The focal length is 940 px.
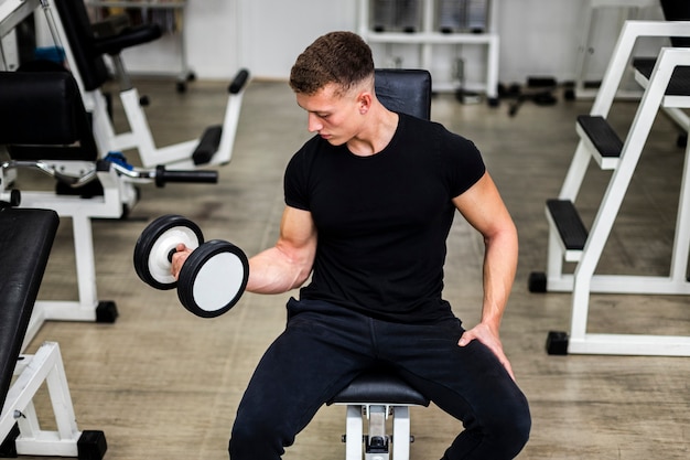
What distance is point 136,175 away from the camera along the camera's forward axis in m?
2.71

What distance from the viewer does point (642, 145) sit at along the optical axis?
2465 millimetres

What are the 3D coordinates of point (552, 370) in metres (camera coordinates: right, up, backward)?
(0.57, -0.38, -2.59)

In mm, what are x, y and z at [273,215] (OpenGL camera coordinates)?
(-276, 56, -3662)

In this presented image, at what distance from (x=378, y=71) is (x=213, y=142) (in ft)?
5.54

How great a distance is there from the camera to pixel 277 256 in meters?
1.92

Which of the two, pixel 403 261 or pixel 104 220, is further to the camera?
pixel 104 220

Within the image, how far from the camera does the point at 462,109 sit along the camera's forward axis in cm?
511

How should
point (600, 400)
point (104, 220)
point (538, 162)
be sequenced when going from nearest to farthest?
point (600, 400)
point (104, 220)
point (538, 162)

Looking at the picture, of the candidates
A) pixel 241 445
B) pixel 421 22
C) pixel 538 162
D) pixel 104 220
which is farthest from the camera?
pixel 421 22

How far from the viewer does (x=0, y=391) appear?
169 cm

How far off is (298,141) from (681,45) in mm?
2230

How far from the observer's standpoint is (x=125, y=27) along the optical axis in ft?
12.7

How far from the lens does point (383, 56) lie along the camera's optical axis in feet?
18.4

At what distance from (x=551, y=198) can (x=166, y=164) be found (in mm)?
1556

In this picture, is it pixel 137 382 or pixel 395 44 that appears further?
pixel 395 44

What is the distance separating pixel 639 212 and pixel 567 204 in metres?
0.87

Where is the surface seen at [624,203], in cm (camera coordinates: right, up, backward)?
(110, 10, -372)

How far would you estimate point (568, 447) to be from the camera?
7.35 ft

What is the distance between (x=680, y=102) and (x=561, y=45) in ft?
10.6

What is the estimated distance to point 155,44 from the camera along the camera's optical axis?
570 centimetres

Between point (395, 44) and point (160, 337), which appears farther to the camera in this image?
point (395, 44)

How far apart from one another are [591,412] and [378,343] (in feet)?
2.84
